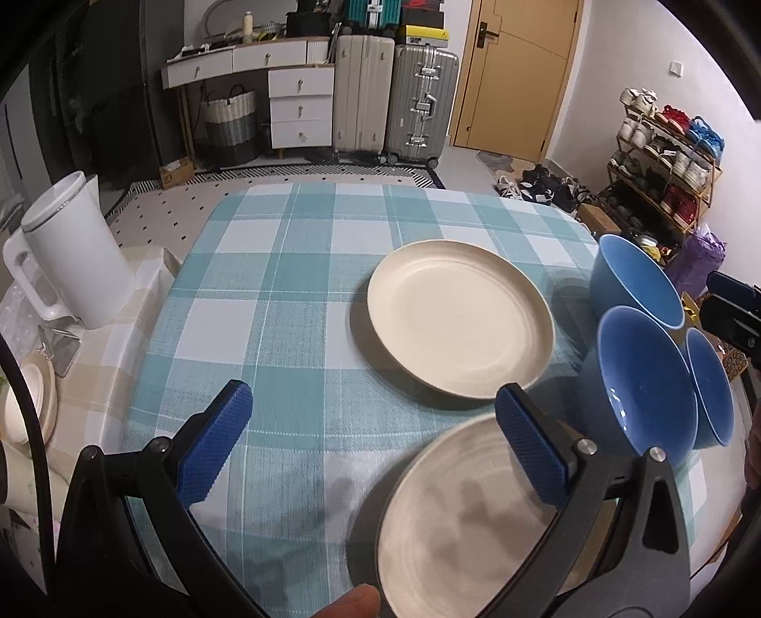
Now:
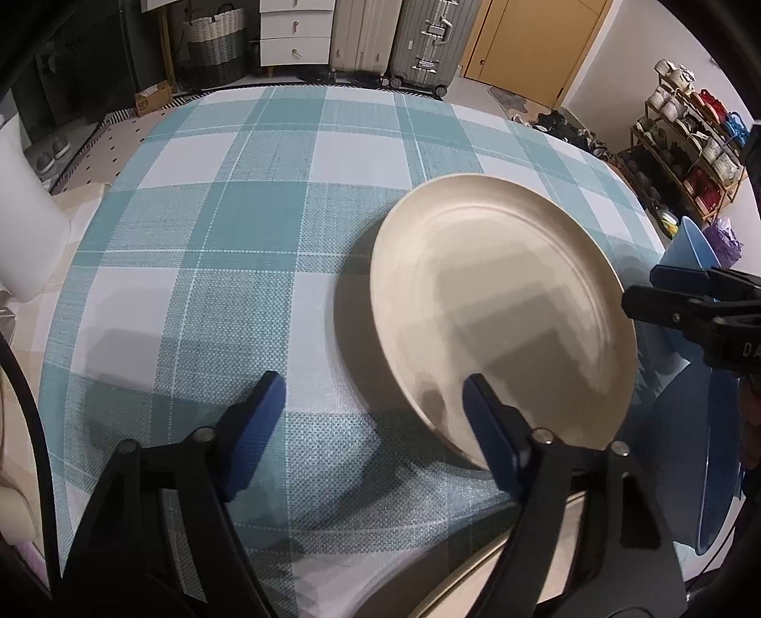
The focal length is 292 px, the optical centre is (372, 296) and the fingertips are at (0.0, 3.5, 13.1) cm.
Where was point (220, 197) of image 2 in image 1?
[277, 261]
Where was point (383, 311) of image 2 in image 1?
[377, 319]
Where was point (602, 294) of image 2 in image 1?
[530, 306]
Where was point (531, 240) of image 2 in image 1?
[471, 276]
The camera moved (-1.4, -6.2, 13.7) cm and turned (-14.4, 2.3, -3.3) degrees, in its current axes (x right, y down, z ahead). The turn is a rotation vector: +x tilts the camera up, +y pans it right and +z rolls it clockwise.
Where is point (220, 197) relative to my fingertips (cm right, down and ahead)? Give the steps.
Same point in image 1: (277, 261)
Lens distortion: too large to triangulate
Estimated depth ≈ 19.4 cm
Right of the camera ≈ -11.8 cm
Down from the camera ≈ -7.6 cm
From the fingertips = (right, down, depth) - fingertips = (-11.8, -7.6, 19.4) - (0.0, 3.5, 13.1) = (-11.8, -11.1, 6.3) cm
If I closed now, would that point be between the fingertips? no
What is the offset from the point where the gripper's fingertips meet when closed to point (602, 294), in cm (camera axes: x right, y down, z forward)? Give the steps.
Same point in image 1: (530, 306)
Lens distortion: too large to triangulate
Estimated depth ≈ 19.6 cm
Right of the camera ≈ 20.1 cm
Down from the camera ≈ -0.2 cm
From the fingertips = (right, down, depth) - fingertips = (20.1, -0.2, 19.6) - (0.0, 3.5, 13.1) = (20.1, -3.7, 6.5) cm
If I closed now, would that point be between the fingertips? no
